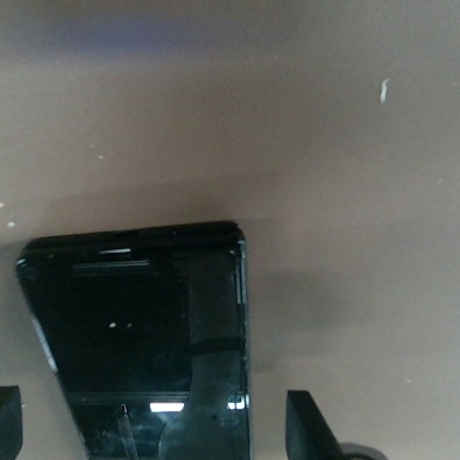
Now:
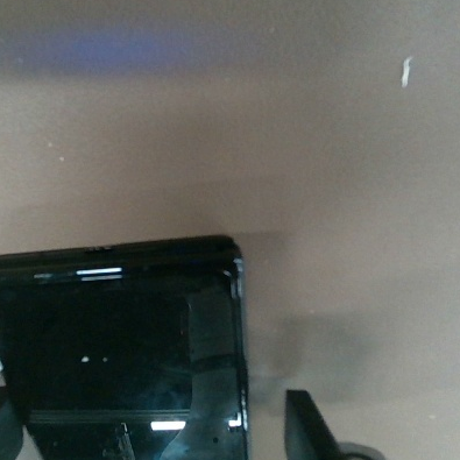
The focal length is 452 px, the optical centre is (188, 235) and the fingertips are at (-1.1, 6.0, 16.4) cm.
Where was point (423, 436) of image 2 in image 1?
[400, 398]
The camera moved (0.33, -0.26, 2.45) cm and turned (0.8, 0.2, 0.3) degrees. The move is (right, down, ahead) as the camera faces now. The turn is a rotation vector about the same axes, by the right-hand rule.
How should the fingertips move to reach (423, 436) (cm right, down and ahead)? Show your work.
Match in image 1: (400, 398)
Lens distortion: small
Corrected for the turn = (400, 398) rotated by (-0.8, -0.2, -0.3) degrees = (400, 404)
Disparity in y = 404 - 436 = -32 px
Pixels from centre = 404 - 235 = 169 px
Depth = (focal length · move down - pixels from centre · move ahead) / disparity = (452 · (-0.26) - 169 · 2.45) / (-32) = (-117.52 - 414.05) / (-32) = -531.57 / (-32) = 16.6 cm
Right of the camera = (x - centre x) · depth / focal length = (423 - 188) · 16.6 / 452 = 8.6 cm
Down from the camera = (y - centre y) · depth / focal length = (436 - 235) · 16.6 / 452 = 7.4 cm
Offset = (right, down, depth) - fingertips = (8.6, 7.4, 16.6) - (-1.1, 6.0, 16.4) = (9.7, 1.4, 0.2) cm
Would the fingertips close on that exact spot? no
